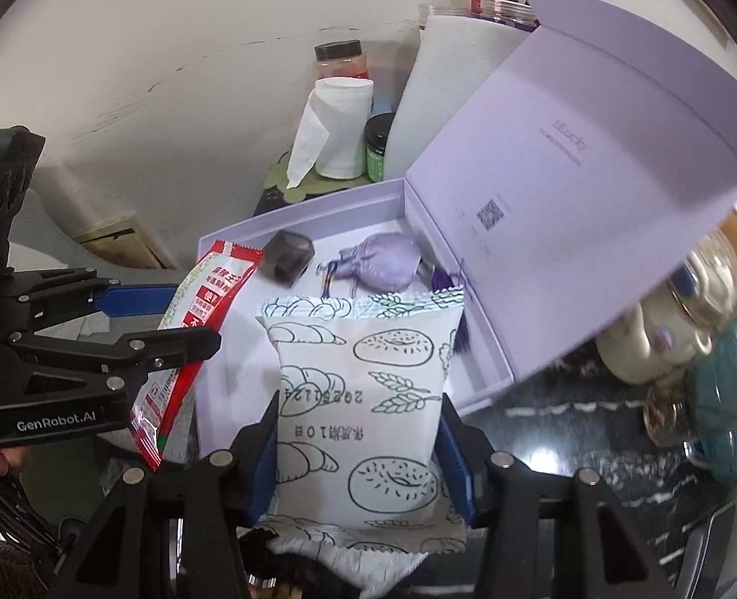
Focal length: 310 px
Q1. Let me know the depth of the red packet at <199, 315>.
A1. 5.9 in.

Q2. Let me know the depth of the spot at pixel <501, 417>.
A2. 9.0 in.

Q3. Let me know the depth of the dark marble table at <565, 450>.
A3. 8.1 in.

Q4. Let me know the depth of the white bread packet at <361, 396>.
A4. 3.7 in.

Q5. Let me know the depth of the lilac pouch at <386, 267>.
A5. 11.0 in.

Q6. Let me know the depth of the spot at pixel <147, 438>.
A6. 4.3 in.

